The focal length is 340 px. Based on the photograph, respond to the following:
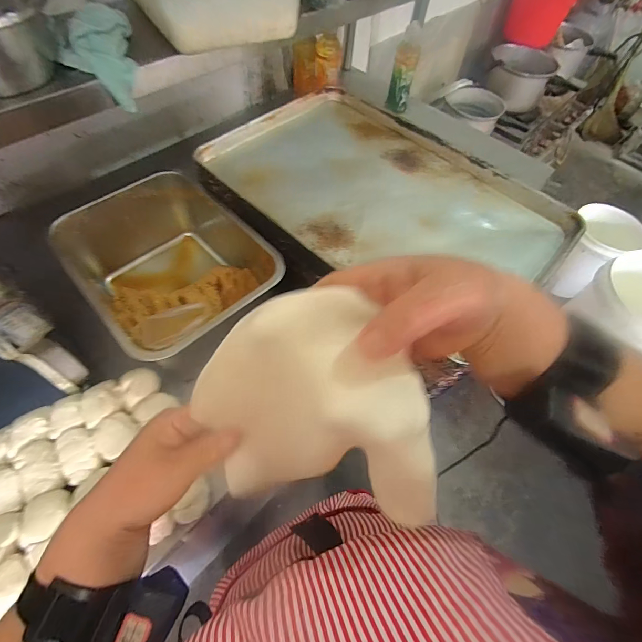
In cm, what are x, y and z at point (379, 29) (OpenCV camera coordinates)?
(21.1, -106.2, 122.1)

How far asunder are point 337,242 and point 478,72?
1.926 m

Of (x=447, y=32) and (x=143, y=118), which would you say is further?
(x=447, y=32)

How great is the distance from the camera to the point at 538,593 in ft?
0.673

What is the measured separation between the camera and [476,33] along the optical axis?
64.77 inches

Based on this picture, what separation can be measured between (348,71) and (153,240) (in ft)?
3.209

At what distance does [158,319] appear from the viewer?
0.439 metres

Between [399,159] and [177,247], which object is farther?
[177,247]

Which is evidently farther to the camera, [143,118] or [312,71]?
[312,71]

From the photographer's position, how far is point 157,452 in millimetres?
243

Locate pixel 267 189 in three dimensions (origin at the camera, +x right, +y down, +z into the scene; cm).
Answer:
(-10.3, -25.0, 64.2)

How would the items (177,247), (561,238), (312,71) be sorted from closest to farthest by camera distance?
(561,238) < (177,247) < (312,71)

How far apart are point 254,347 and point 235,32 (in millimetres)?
622

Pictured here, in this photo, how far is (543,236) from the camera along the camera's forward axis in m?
0.572

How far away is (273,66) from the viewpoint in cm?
102.8

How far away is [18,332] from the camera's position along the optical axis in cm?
40.4

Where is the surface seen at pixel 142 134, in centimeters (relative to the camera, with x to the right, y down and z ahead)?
(-47.1, -49.2, 88.7)

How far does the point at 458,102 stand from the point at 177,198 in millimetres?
1512

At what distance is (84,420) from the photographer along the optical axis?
49.0 cm

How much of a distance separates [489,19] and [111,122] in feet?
6.085

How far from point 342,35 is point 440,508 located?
5.800 ft

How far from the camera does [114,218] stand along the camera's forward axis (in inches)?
24.11

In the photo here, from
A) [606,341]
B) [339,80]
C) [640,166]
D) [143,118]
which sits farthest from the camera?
[640,166]
